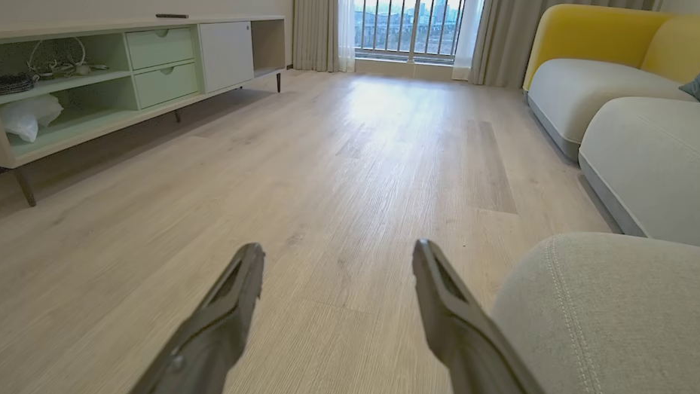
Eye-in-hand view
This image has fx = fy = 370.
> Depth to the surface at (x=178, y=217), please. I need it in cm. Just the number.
112.1
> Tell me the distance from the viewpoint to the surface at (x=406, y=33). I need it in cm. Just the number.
347.3
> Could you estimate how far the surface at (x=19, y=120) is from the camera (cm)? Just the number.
103.1
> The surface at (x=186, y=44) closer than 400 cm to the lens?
yes
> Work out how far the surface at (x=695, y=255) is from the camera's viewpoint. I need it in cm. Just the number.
41.8
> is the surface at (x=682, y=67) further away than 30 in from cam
yes
